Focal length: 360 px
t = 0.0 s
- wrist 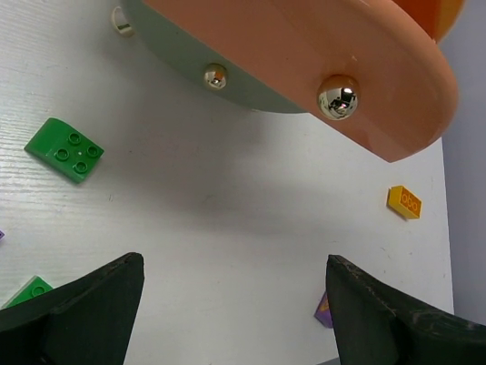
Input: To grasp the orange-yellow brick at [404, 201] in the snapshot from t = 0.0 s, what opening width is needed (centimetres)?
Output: about 4.3 centimeters
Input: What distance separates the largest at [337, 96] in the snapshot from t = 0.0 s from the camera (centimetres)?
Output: about 18.3 centimeters
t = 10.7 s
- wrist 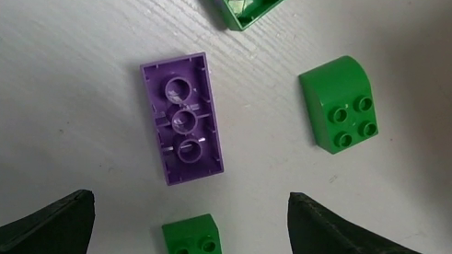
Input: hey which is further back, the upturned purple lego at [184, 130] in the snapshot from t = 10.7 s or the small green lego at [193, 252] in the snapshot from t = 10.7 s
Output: the small green lego
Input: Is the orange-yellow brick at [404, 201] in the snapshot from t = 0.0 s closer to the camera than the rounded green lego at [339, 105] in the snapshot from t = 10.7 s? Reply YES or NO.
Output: NO
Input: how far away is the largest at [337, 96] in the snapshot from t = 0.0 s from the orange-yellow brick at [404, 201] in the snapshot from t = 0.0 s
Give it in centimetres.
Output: about 43.7 centimeters
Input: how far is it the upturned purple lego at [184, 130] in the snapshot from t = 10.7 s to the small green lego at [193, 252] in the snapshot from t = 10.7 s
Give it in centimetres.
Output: about 7.6 centimeters
